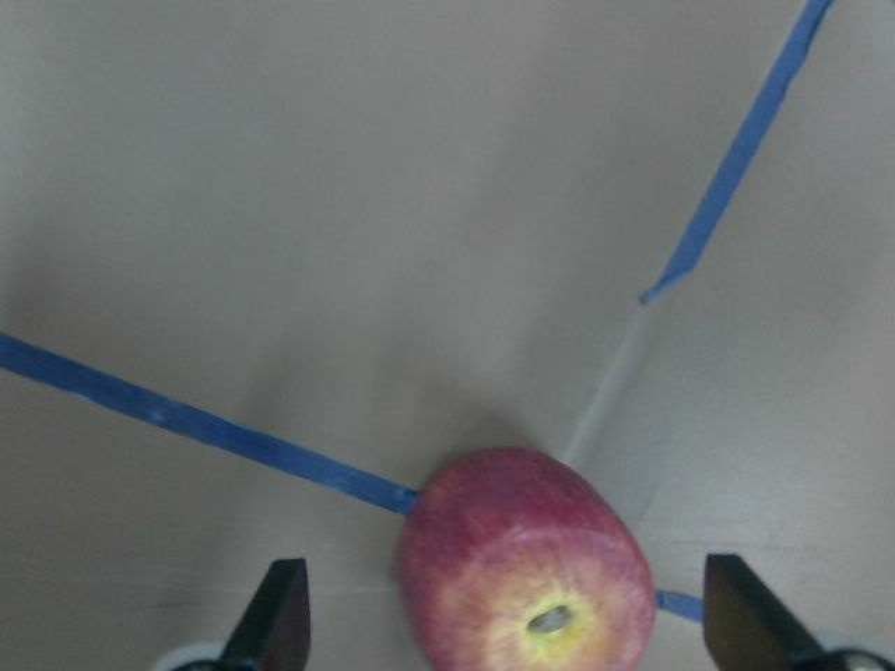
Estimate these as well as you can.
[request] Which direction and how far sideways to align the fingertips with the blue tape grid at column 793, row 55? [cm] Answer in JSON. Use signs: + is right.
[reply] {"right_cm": 10.3}
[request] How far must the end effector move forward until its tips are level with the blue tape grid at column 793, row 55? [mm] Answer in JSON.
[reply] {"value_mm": 78}
